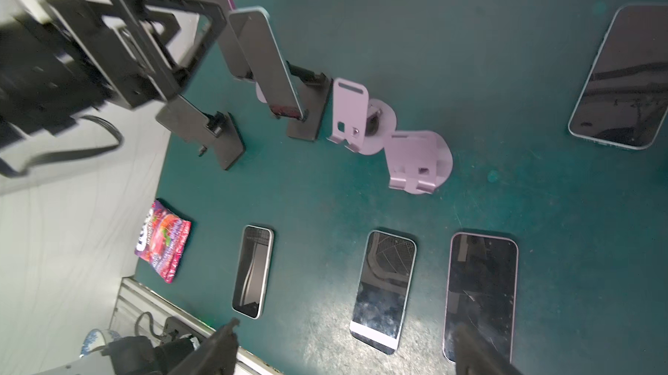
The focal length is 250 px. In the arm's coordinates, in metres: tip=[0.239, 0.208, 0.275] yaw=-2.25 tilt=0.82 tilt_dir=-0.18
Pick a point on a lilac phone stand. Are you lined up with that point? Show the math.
Lilac phone stand: pixel (363, 116)
Where the gripper would land if it went straight down: (435, 281)
Offset right in the picture ≈ -0.064 m
Offset up in the picture ≈ 0.198 m
Picture right, in the arm's axes = (cos(yaw), sin(yaw)) = (cos(-2.25), sin(-2.25)) = (-0.628, -0.778)
Picture up, in the arm's axes = (-sin(yaw), cos(yaw)) = (0.778, -0.628)
Move = offset right × picture right + offset up × picture up = -0.064 × (-0.628, -0.778) + 0.198 × (0.778, -0.628) = (0.194, -0.075) m
Goal = tip + move = (0.239, 0.208) + (0.194, -0.075) = (0.433, 0.133) m
Distance to move = √(0.194² + (-0.075)²) = 0.208 m
Lined up (within 0.02 m)? 0.208 ≥ 0.02, so no
